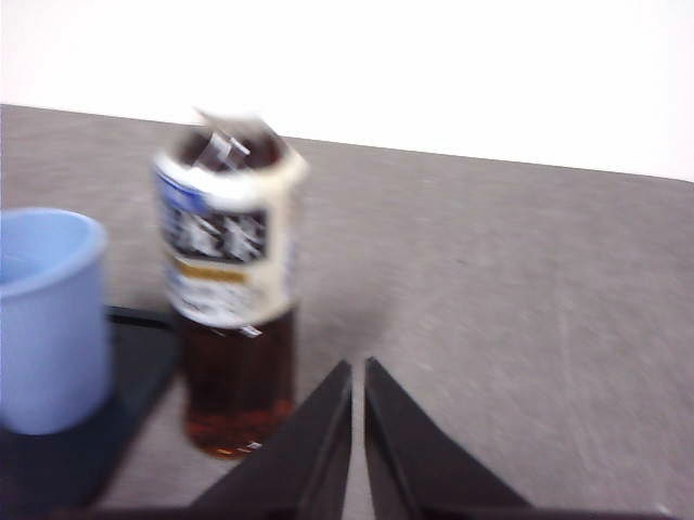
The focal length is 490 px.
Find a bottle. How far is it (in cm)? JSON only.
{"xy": [230, 183], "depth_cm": 18.7}
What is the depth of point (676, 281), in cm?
47.8
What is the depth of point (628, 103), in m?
0.659
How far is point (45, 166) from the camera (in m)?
0.553
